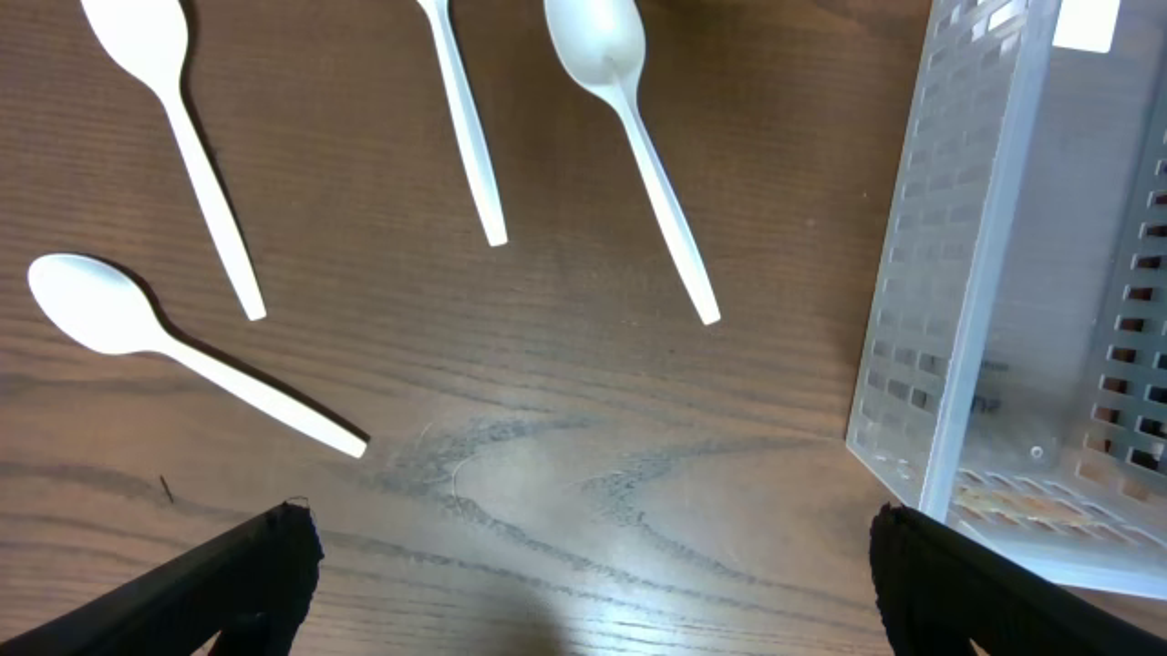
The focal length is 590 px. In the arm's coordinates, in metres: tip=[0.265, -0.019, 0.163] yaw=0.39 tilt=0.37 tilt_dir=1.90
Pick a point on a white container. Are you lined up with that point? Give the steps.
White container: pixel (1007, 429)
Going straight down, the gripper lands at: (576, 370)
Error right in the picture ~ 0.201 m
Error up in the picture ~ -0.026 m
Picture right, in the arm's axes = (cos(yaw), sin(yaw)) = (cos(0.39), sin(0.39)) = (0.925, 0.380)
Picture up, in the arm's axes = (-sin(yaw), cos(yaw)) = (-0.380, 0.925)
Move = error right * picture right + error up * picture up = 0.201 * (0.925, 0.380) + (-0.026) * (-0.380, 0.925) = (0.196, 0.052) m
Target = tip + move = (0.265, -0.019) + (0.196, 0.052) = (0.461, 0.033) m
Length of the move = sqrt(0.196**2 + 0.052**2) = 0.203 m
Lined up (within 0.02 m)? 0.203 >= 0.02, so no
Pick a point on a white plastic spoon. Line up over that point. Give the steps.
White plastic spoon: pixel (92, 297)
Going straight down, the gripper lands at: (576, 370)
Error right in the picture ~ -0.218 m
Error up in the picture ~ 0.030 m
Picture right, in the arm's axes = (cos(yaw), sin(yaw)) = (cos(0.39), sin(0.39)) = (0.925, 0.380)
Picture up, in the arm's axes = (-sin(yaw), cos(yaw)) = (-0.380, 0.925)
Move = error right * picture right + error up * picture up = -0.218 * (0.925, 0.380) + 0.030 * (-0.380, 0.925) = (-0.213, -0.055) m
Target = tip + move = (0.265, -0.019) + (-0.213, -0.055) = (0.052, -0.074) m
Length of the move = sqrt((-0.213)**2 + (-0.055)**2) = 0.220 m
Lined up before the move (within 0.02 m)? 0.220 >= 0.02, so no
